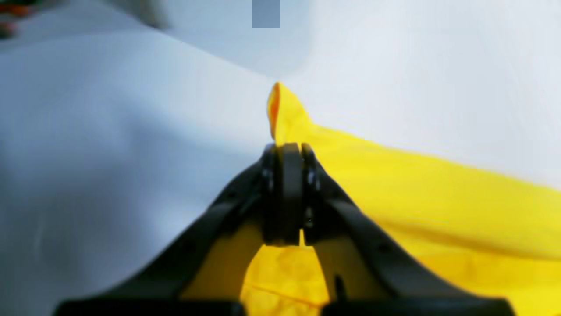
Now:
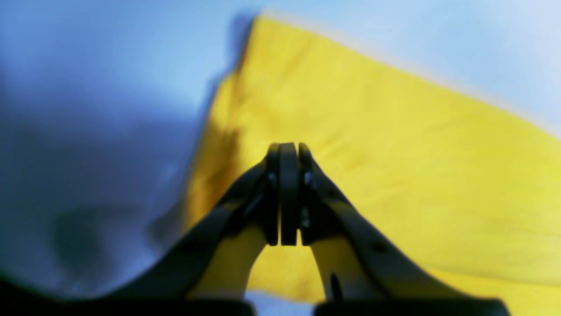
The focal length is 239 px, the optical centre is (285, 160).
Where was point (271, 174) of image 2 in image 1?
on the gripper
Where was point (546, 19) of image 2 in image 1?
[463, 137]
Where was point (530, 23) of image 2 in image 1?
[450, 146]
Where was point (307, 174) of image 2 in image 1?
on the gripper
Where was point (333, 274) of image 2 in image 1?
on the gripper
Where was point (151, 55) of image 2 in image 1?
hidden
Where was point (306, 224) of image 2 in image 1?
on the gripper
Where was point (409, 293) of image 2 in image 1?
on the gripper
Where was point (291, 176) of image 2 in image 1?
on the gripper
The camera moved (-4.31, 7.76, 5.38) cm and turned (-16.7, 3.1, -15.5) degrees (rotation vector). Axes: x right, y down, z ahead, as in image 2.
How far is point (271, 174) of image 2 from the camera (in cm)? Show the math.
Same point in image 1: it moves with the camera, so can't triangulate
Depth ≈ 9.4 cm
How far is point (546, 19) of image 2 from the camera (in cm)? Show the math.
Same point in image 1: (463, 137)
Lens distortion: too large to triangulate
Depth ≈ 20.9 cm
